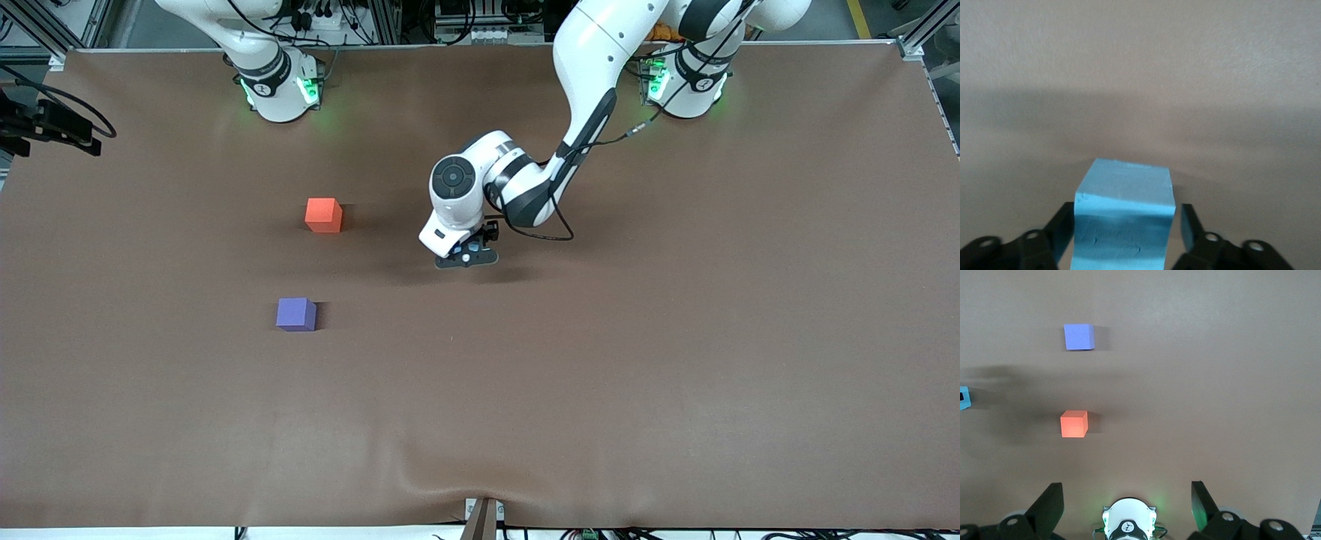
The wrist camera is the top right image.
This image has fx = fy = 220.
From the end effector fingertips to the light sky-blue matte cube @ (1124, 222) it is 3.9 cm.
